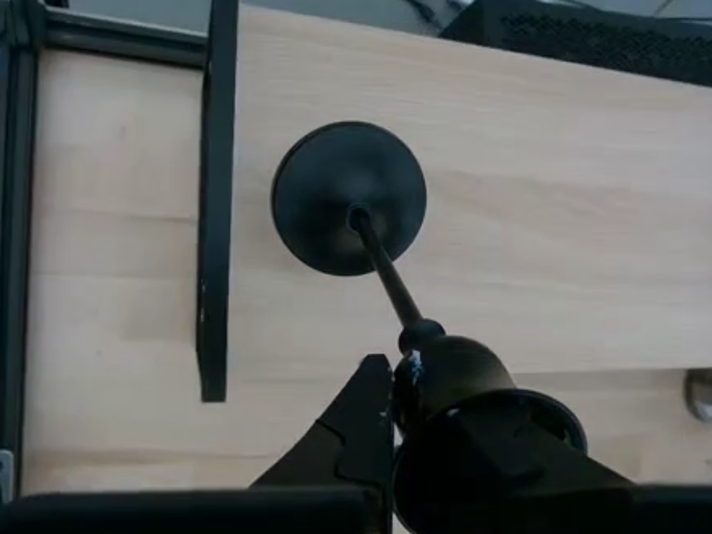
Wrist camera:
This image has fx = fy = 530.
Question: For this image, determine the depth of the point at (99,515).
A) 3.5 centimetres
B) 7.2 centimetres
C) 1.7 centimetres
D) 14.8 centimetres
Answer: A) 3.5 centimetres

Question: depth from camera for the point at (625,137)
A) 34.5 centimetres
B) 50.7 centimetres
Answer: A) 34.5 centimetres

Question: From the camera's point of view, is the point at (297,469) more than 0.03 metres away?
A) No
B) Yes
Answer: B) Yes

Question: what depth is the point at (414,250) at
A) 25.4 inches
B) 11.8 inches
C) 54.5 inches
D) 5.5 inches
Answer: B) 11.8 inches

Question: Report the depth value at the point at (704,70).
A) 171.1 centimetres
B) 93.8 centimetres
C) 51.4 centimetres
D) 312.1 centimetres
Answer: B) 93.8 centimetres

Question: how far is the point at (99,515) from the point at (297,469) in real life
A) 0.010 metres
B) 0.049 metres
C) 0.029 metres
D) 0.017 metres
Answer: C) 0.029 metres

